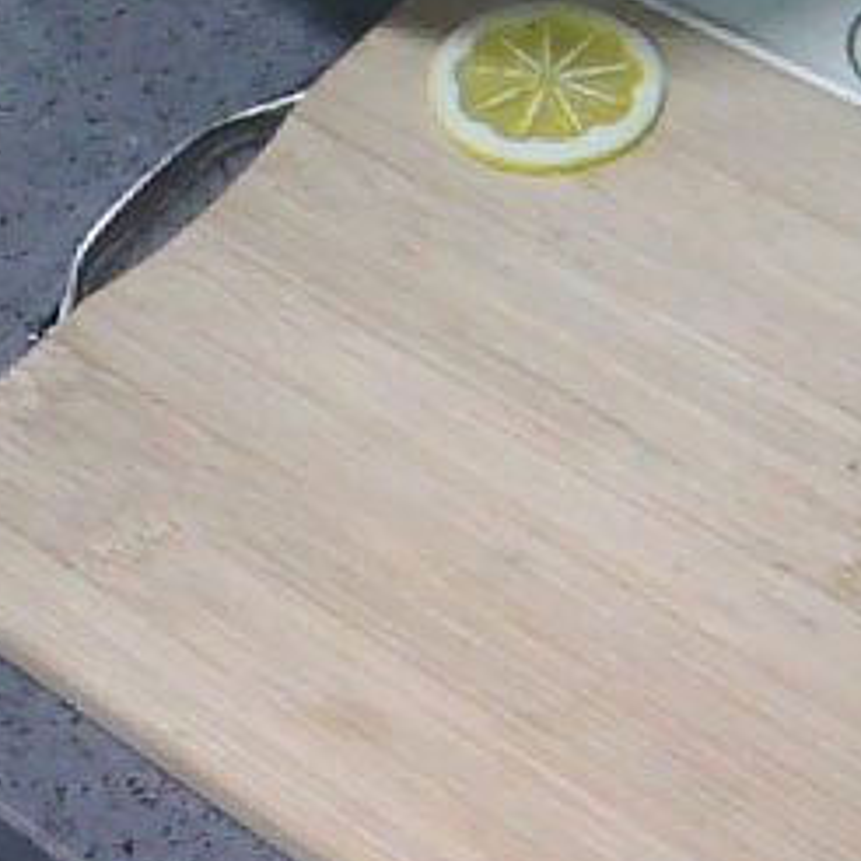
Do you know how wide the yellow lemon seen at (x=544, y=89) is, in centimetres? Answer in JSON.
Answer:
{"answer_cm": 5.9}
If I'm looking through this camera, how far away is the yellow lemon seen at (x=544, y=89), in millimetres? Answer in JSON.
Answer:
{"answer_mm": 432}
